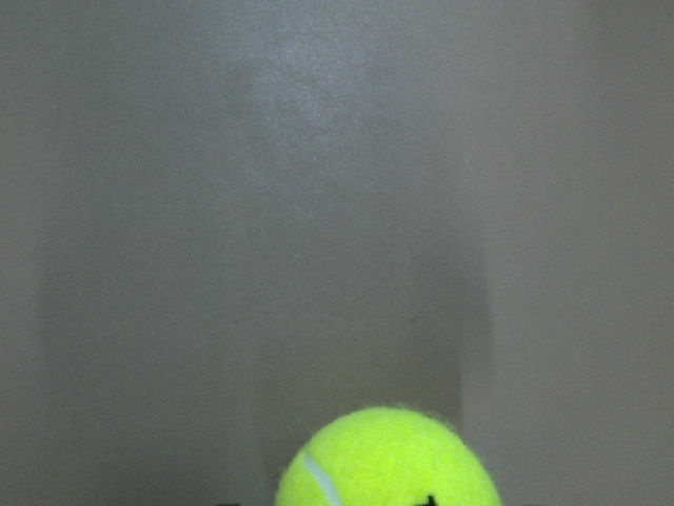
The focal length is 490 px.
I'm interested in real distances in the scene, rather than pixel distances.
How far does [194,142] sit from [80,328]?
0.258ft

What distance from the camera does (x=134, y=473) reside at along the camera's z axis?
17.2cm

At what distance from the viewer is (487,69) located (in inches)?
7.93

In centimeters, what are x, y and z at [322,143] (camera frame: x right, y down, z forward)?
(-0.6, -4.2, 18.9)

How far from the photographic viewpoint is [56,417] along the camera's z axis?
169mm

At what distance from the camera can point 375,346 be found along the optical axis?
187 millimetres

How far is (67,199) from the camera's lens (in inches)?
6.90

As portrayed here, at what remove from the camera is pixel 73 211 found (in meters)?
0.17

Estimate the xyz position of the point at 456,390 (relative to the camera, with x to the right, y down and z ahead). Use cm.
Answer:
(4.7, 5.5, 19.0)

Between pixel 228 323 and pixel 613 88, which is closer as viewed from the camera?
pixel 228 323

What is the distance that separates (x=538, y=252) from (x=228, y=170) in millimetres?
129

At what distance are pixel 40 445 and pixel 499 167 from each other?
7.89 inches

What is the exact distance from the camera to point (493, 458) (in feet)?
0.62

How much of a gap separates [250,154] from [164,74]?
0.143ft

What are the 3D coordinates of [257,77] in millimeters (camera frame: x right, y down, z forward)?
(-31, -67, 188)

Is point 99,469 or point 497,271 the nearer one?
point 99,469

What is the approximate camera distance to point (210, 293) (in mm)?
180

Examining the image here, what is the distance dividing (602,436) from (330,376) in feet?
0.38

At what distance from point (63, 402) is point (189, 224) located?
76 mm

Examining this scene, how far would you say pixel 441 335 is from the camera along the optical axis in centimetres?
19.1

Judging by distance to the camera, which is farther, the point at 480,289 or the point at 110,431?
the point at 480,289
